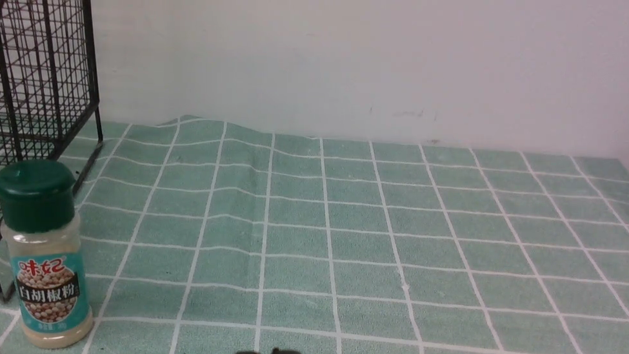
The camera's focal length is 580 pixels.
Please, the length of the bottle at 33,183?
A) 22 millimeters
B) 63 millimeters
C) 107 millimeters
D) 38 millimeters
C
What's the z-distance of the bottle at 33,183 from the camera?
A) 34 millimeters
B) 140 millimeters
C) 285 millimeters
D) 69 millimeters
C
